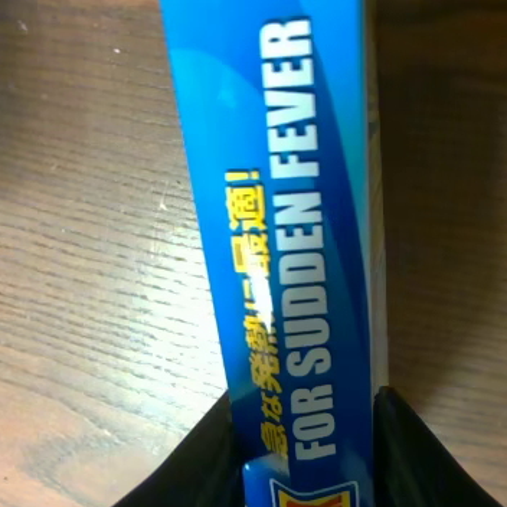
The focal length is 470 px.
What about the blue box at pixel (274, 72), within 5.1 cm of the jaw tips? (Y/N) N
